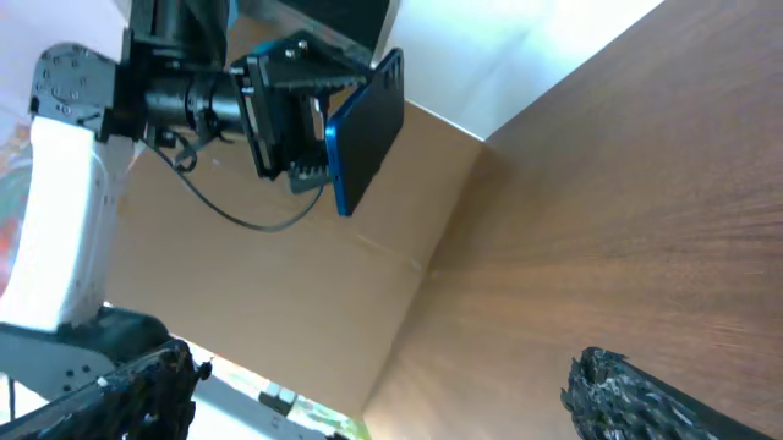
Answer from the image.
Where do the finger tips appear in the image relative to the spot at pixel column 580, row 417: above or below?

above

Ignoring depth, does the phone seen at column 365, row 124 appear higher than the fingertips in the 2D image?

yes

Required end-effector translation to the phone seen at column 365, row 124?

0.019 meters left, 0.010 meters up, 0.239 meters forward

